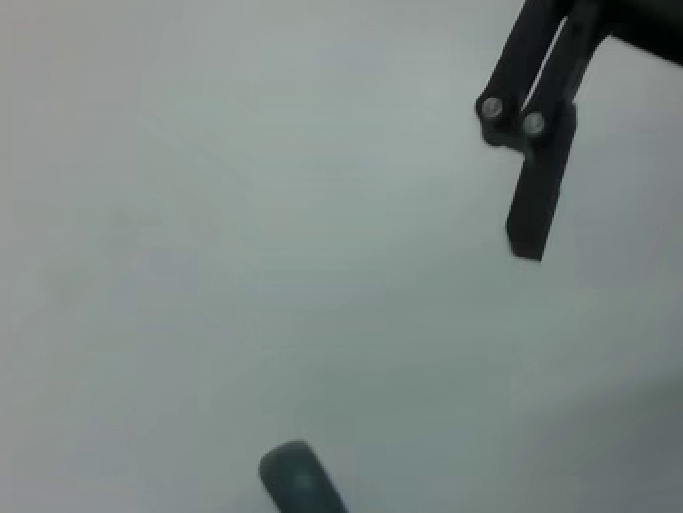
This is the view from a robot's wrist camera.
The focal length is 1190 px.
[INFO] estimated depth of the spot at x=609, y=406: 366 mm
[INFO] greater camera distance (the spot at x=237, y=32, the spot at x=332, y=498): The spot at x=237, y=32
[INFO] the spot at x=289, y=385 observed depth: 377 mm
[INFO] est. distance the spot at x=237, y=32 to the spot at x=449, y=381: 152 mm
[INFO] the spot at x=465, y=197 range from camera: 398 mm
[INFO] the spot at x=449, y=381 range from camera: 373 mm
